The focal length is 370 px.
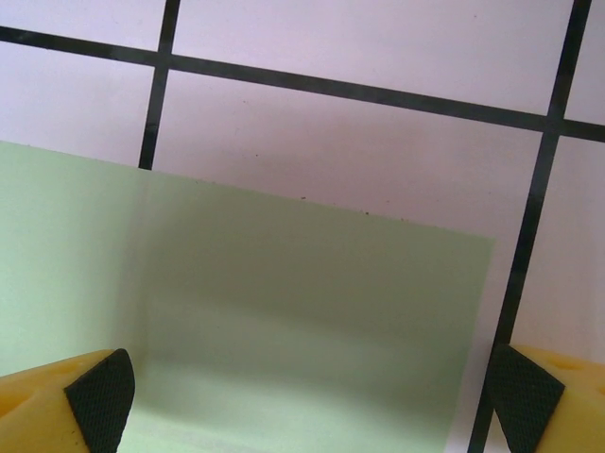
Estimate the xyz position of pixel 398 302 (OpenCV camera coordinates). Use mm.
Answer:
(25, 18, 95)

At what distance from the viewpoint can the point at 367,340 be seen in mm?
96

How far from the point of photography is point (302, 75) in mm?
94

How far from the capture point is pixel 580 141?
0.09 m

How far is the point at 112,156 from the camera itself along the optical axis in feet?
0.33

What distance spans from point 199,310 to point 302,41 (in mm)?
75

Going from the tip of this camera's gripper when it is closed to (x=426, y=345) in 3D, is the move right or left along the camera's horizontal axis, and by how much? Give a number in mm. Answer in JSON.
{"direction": "right", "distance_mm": 30}

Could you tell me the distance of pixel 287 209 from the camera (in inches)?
3.80

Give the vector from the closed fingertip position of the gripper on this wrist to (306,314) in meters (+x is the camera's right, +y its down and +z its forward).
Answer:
(-0.001, -0.012, 0.004)

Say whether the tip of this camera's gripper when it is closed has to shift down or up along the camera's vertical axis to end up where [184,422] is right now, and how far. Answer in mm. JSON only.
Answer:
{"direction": "down", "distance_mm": 19}

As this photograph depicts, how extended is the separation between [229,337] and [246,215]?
0.03 metres

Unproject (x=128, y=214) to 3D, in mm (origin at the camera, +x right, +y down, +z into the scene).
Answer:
(-47, -4, 101)

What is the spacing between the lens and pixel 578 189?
89mm

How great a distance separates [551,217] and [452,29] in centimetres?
5.2

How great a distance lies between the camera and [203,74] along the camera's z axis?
97 mm

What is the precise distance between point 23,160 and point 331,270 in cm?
9.1

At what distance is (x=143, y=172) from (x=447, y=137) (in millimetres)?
79

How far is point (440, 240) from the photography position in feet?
0.31

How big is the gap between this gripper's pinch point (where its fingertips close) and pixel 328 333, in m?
0.01

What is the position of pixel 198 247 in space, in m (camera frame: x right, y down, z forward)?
(-0.027, 0.005, 0.099)

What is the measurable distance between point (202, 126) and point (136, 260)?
1.59 inches

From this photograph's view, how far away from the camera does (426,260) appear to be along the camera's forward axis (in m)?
0.09
